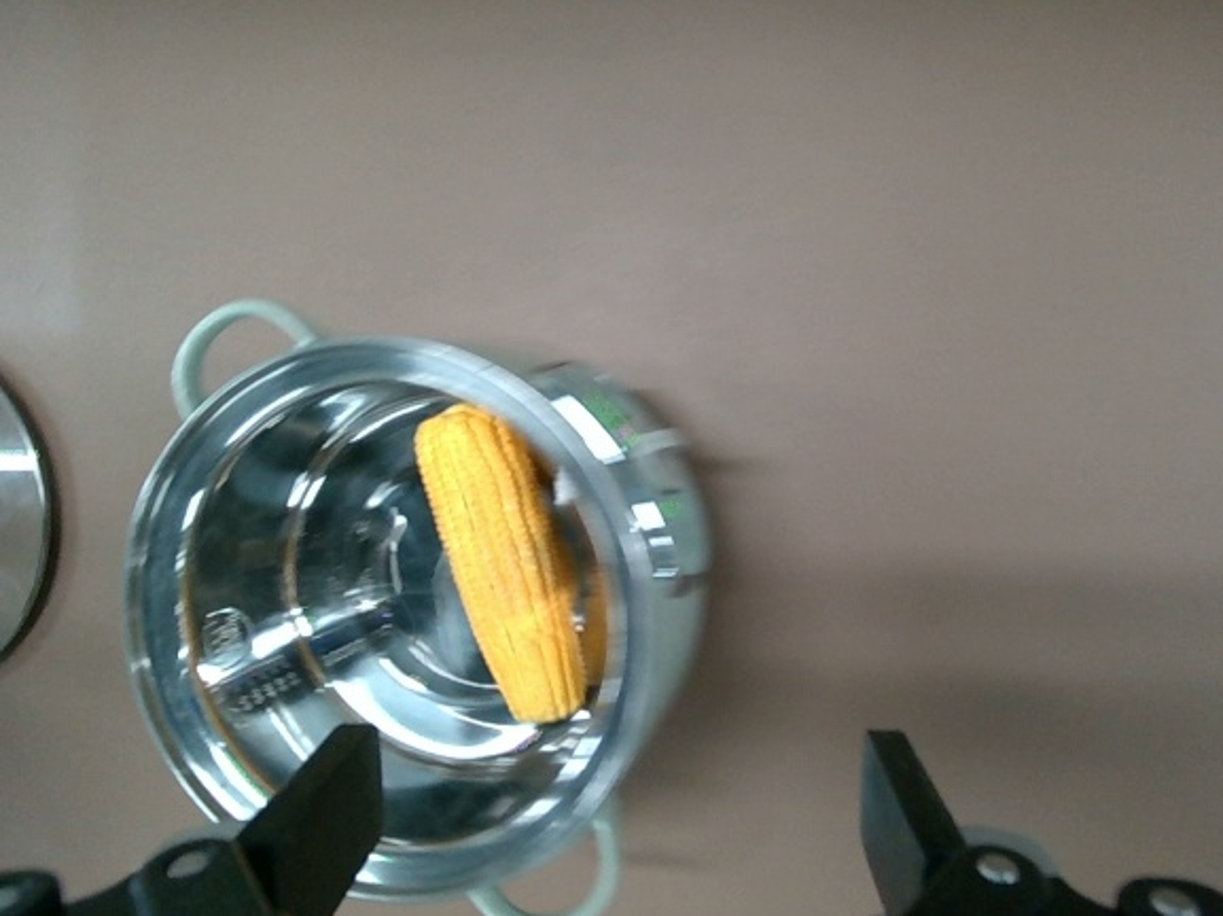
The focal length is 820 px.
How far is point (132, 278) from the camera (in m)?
0.505
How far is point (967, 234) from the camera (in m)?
0.425
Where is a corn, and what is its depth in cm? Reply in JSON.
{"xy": [503, 562], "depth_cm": 36.4}
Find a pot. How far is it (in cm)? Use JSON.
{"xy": [160, 577], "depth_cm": 33.8}
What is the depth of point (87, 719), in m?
0.522
